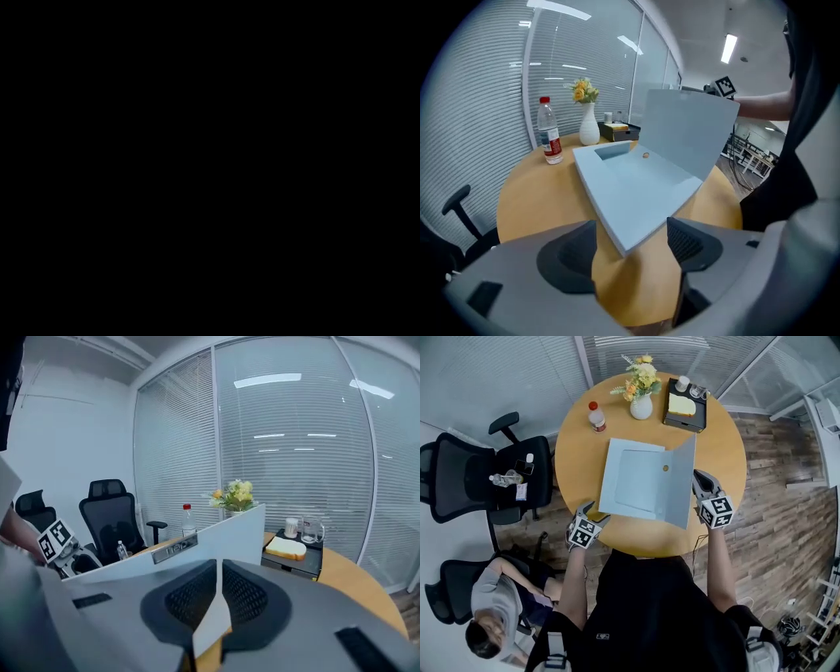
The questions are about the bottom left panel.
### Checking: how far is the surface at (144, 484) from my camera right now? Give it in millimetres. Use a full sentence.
From the lens, the surface at (144, 484) is about 1237 mm away.

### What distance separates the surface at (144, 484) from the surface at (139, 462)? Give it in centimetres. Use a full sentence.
The estimated distance from the surface at (139, 462) to the surface at (144, 484) is 25.4 cm.

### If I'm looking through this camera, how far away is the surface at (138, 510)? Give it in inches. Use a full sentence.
The distance from the camera to the surface at (138, 510) is 52.5 in.

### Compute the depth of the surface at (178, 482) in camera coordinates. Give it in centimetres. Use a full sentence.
From where the picture was taken, the surface at (178, 482) is about 101.1 cm away.

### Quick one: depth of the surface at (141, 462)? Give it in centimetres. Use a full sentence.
Along the camera's viewing axis, the surface at (141, 462) is 120.7 cm out.

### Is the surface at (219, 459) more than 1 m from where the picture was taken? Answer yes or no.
No

